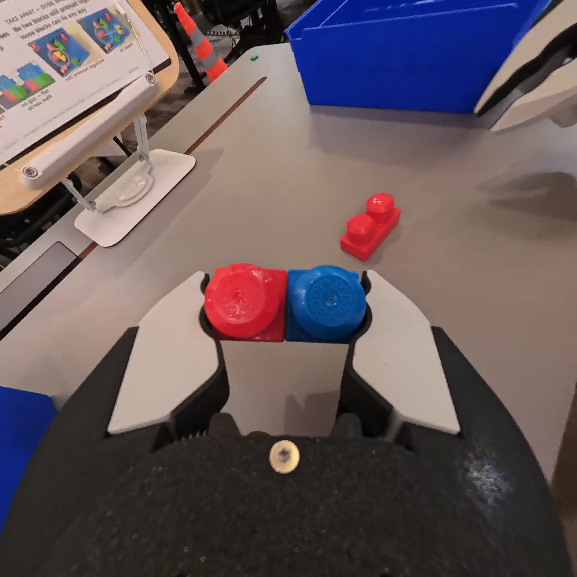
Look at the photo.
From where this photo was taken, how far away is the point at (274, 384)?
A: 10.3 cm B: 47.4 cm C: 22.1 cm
C

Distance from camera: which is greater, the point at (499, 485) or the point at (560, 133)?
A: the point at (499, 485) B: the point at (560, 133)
B

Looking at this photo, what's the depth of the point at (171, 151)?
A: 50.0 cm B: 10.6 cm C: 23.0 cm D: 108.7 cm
A

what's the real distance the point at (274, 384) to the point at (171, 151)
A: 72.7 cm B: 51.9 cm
B

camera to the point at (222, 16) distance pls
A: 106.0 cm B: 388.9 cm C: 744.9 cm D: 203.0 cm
D

